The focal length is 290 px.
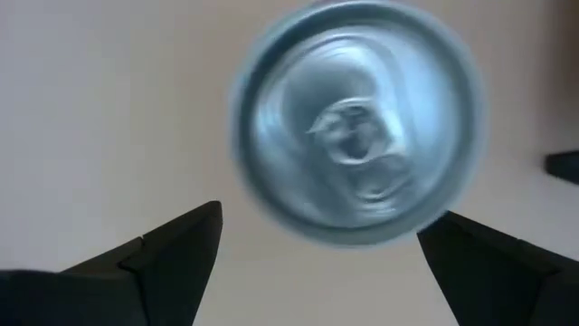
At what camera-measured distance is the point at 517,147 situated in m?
0.186

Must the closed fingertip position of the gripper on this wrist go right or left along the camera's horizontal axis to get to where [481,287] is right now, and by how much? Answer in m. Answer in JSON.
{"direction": "right", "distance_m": 0.037}

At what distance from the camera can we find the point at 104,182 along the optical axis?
207 mm

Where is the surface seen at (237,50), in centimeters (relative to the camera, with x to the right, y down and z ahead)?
(-3.4, -7.0, 18.0)

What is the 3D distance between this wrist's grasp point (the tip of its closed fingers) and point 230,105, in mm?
111

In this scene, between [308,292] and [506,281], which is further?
[308,292]

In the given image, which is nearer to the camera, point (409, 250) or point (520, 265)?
point (520, 265)

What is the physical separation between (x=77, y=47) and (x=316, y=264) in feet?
0.706

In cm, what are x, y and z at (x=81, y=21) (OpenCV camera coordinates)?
(-13.1, -8.9, 17.9)

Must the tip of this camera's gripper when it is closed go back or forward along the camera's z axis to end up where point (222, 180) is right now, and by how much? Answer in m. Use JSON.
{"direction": "forward", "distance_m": 0.093}

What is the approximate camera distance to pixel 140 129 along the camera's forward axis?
0.196 m

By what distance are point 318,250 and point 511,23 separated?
185 mm

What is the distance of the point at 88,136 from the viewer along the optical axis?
19.9 cm

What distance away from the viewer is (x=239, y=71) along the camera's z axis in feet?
0.601

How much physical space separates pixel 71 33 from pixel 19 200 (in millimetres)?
129

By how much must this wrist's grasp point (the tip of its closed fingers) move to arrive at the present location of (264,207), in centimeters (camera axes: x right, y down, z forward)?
(-3.1, 1.2, 9.8)

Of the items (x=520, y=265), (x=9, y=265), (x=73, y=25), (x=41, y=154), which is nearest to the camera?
(x=520, y=265)

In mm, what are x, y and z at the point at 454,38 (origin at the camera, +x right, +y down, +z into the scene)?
(95, -75, 172)

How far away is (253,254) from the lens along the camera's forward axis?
0.216 m

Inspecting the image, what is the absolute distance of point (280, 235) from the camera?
211 millimetres

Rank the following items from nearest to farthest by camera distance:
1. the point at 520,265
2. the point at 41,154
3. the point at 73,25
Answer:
the point at 520,265
the point at 73,25
the point at 41,154

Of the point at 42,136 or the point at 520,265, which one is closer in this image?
the point at 520,265

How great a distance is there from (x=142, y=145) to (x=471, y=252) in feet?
0.645

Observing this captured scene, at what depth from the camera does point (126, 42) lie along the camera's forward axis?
0.181m

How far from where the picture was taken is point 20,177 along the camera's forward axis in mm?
209

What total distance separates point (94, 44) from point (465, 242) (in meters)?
0.223

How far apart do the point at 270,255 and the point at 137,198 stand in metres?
0.105
